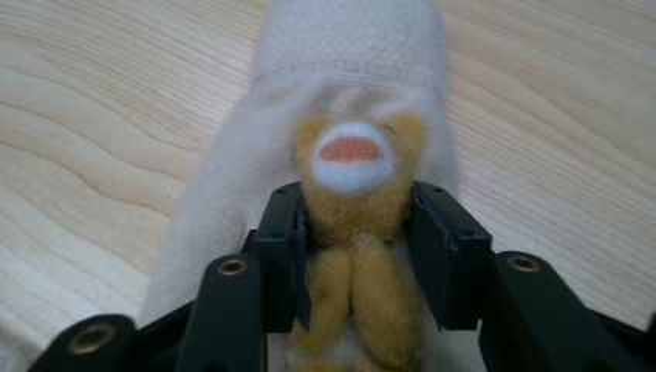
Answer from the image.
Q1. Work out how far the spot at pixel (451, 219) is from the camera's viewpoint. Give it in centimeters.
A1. 7.3 centimeters.

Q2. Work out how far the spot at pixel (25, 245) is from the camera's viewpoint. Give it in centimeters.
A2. 11.3 centimeters.

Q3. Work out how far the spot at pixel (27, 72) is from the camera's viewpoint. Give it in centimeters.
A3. 14.3 centimeters.

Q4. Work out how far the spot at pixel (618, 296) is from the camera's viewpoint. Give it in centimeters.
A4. 10.7 centimeters.

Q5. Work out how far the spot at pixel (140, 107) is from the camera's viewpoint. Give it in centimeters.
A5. 13.5 centimeters.

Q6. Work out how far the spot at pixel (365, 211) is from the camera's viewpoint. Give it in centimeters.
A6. 8.4 centimeters.

